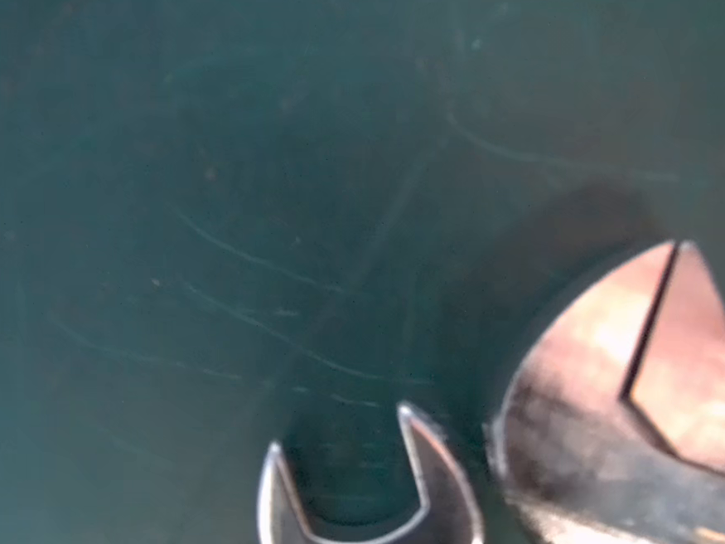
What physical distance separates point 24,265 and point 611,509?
9.5 centimetres

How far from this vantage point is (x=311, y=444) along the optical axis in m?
0.087

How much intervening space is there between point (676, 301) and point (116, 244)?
8.1cm

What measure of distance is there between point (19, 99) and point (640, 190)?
0.092 m

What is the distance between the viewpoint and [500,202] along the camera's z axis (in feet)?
0.262

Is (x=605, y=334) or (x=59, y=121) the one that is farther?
(x=59, y=121)

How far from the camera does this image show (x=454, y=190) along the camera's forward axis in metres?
0.081

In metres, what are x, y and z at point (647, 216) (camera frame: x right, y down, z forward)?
(0.040, -0.007, 0.077)

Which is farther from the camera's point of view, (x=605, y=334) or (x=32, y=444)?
(x=32, y=444)

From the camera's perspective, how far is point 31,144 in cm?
9.0

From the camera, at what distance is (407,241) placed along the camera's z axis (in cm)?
8.2

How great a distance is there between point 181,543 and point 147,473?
0.50 inches

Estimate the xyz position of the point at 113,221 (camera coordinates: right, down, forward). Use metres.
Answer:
(-0.039, -0.007, 0.089)

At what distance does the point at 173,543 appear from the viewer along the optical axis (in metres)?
0.093

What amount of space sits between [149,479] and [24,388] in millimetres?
25

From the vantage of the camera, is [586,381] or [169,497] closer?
[586,381]

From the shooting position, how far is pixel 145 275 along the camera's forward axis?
3.52 inches

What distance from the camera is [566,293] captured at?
0.239 feet

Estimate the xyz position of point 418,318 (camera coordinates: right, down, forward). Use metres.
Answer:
(0.008, 0.007, 0.083)

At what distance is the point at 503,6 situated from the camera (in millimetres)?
78
